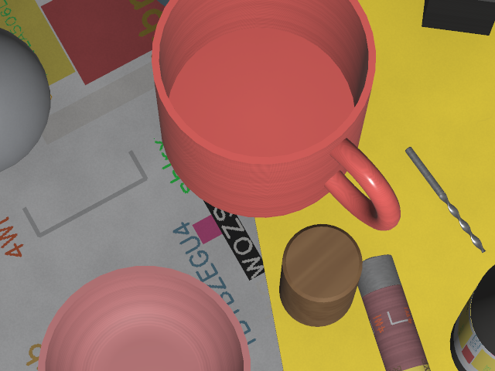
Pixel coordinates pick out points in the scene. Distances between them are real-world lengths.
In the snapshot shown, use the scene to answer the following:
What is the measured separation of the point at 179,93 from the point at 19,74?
0.08 meters

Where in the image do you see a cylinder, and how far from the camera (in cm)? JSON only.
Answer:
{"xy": [319, 274], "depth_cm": 76.1}

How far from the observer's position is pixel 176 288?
2.624ft

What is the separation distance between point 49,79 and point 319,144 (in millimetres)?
159

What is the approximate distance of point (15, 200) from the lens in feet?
2.72

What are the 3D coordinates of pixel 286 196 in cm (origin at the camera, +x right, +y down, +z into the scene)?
(1.7, 0.5, 79.4)

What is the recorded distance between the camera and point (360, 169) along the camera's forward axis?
0.75 metres

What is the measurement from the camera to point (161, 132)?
81.8 centimetres

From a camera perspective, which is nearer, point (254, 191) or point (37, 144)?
point (254, 191)

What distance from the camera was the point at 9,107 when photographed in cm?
77.9

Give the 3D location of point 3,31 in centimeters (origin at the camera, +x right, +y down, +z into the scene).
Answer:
(-10.5, -6.6, 79.7)

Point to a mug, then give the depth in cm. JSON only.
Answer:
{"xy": [270, 105], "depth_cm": 83.5}

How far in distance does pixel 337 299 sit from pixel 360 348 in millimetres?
58

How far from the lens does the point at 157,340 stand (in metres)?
0.81

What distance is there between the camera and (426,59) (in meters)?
0.84

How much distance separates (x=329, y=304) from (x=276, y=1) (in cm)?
13.8

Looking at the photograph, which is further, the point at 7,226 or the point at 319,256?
the point at 7,226

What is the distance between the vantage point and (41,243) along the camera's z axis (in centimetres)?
82.4
